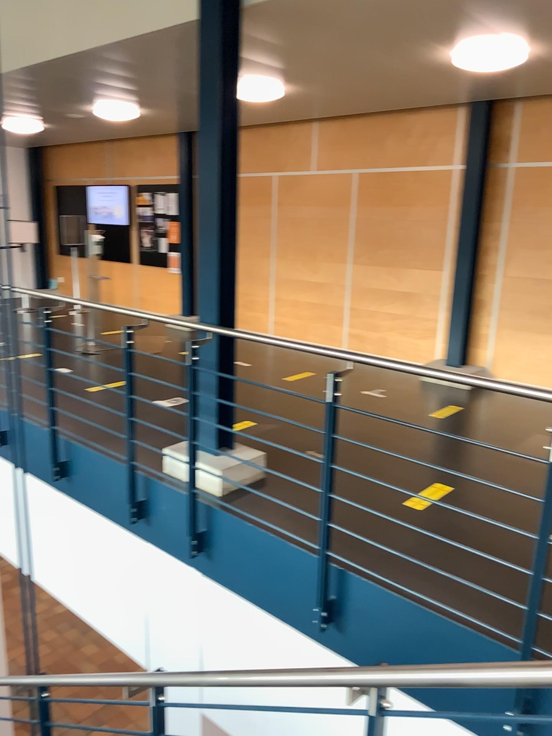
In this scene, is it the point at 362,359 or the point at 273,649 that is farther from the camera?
the point at 273,649

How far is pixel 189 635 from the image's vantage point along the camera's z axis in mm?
3607

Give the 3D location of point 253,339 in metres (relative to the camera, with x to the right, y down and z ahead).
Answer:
(-0.11, -0.10, 3.04)

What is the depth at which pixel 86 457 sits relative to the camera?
13.2 ft

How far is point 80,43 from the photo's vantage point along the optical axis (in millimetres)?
3854

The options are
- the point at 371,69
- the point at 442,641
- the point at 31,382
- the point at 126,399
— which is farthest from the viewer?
the point at 371,69

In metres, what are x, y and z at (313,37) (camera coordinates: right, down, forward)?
(0.23, -1.89, 3.57)

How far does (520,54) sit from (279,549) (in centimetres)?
324

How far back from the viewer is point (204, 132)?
3.37 m

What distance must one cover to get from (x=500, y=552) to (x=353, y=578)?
0.70 m

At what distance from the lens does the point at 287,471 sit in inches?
145

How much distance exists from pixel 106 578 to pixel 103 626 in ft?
1.41

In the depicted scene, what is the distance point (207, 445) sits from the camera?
3.44 meters

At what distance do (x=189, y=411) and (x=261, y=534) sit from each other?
745 mm

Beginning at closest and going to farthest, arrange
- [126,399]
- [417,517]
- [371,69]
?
[417,517]
[126,399]
[371,69]

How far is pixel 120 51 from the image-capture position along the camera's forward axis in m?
4.19

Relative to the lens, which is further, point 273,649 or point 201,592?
point 201,592

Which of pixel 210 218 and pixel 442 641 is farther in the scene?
pixel 210 218

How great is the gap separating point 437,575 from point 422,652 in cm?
33

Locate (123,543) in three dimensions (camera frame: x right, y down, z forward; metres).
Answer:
(-0.98, 1.19, 3.95)

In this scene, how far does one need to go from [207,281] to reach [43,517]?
2.30 meters

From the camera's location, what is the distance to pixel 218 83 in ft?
10.7

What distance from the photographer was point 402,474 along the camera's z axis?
385 centimetres
